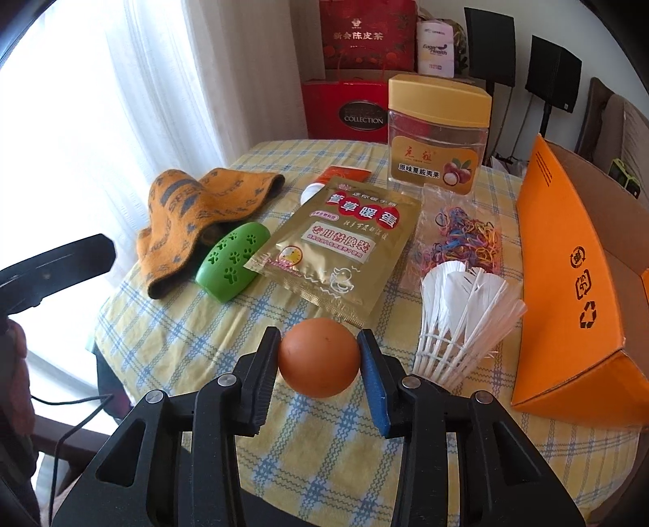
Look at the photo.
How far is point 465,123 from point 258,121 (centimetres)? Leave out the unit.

39.2

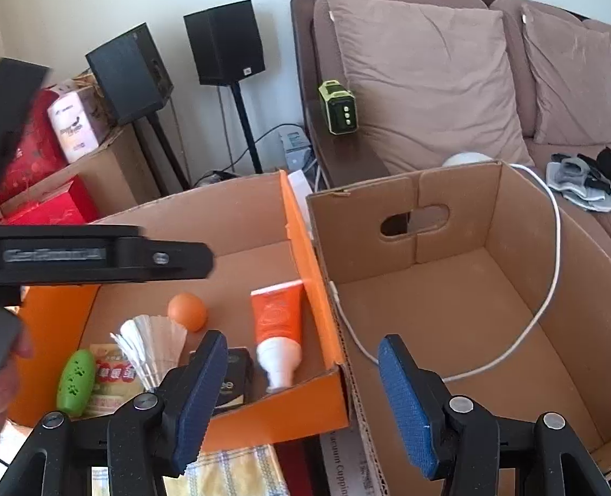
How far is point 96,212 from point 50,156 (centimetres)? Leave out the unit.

18.6

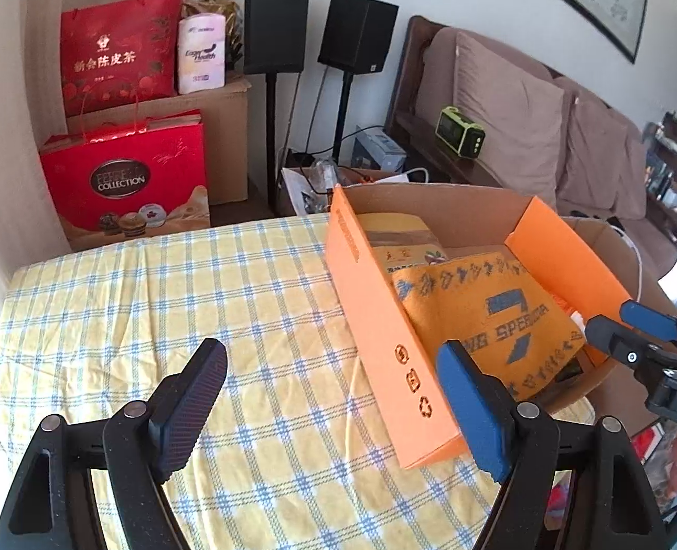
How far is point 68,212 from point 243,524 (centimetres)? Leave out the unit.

58.7

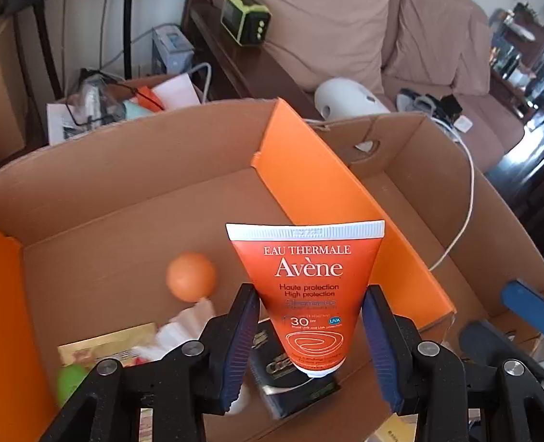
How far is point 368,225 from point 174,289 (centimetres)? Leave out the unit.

16.9

